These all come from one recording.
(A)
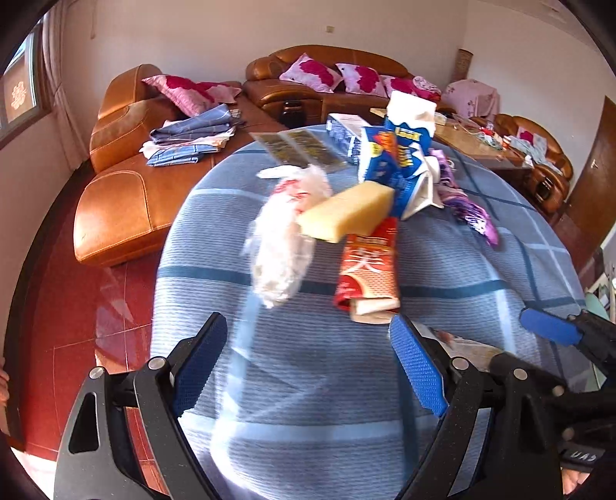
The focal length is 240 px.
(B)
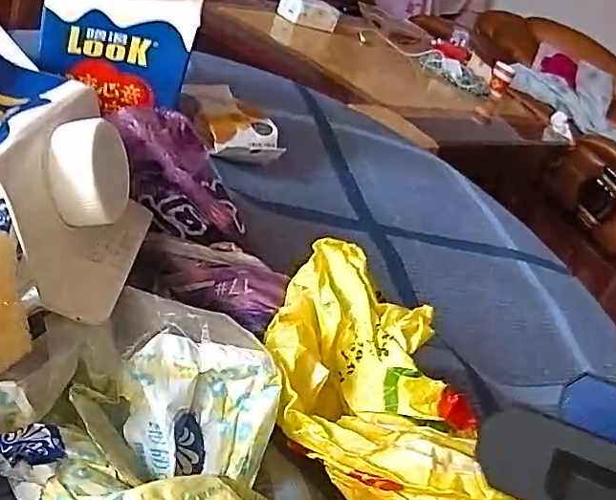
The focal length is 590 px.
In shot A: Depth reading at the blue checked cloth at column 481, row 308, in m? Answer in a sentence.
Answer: The estimated depth of the blue checked cloth at column 481, row 308 from the camera is 0.159 m.
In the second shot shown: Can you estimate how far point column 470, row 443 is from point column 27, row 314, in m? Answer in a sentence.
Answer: The Euclidean distance from point column 27, row 314 to point column 470, row 443 measures 0.115 m.
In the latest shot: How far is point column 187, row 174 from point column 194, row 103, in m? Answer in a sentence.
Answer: The distance from point column 187, row 174 to point column 194, row 103 is 0.132 m.
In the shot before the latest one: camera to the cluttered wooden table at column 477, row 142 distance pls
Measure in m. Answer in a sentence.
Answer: Looking through the camera, the cluttered wooden table at column 477, row 142 is about 1.138 m away.
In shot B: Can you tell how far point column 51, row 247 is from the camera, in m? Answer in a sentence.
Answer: The estimated depth of point column 51, row 247 from the camera is 0.138 m.
